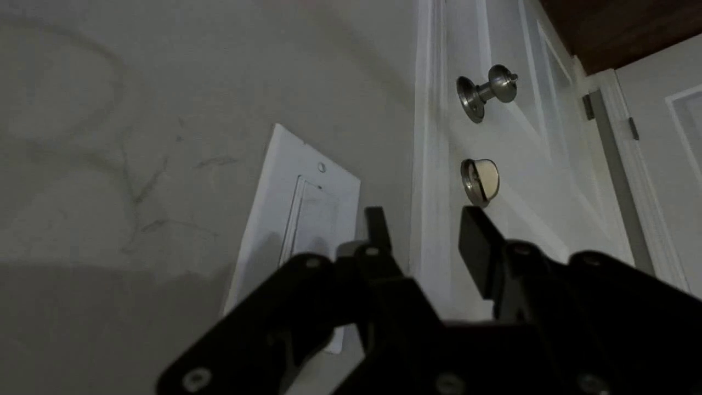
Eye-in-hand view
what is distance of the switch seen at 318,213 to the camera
That's 26.1 centimetres.

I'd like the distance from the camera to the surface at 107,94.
Somewhere near 18.5 centimetres.

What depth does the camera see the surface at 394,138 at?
Approximately 36.3 centimetres.

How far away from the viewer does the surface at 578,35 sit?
Roughly 151.6 centimetres from the viewpoint.

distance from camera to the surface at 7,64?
Around 15.9 centimetres.

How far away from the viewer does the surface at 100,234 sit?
About 16.6 centimetres.

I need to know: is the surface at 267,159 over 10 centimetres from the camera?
Yep

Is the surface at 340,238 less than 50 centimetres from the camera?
Yep

